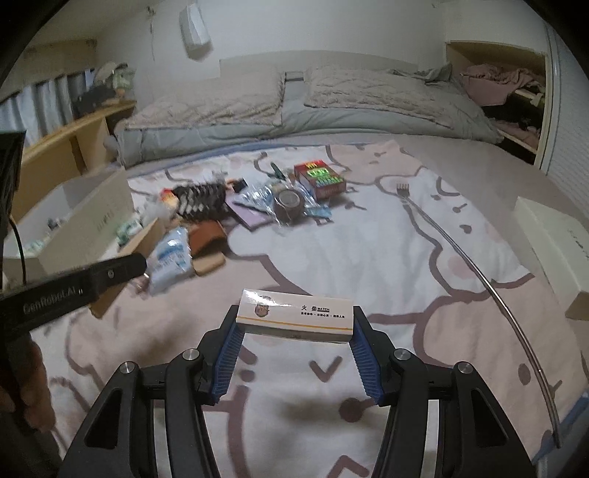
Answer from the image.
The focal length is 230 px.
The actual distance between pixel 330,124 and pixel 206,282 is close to 79 centimetres.
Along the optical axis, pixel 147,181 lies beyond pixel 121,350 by 35 centimetres.
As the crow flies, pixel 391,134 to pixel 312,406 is 93 centimetres.
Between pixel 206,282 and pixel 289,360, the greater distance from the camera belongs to pixel 206,282.
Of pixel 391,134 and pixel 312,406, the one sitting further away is pixel 391,134.
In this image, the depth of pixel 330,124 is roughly 78 centimetres.
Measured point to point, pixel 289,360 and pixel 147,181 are 62 centimetres apart.
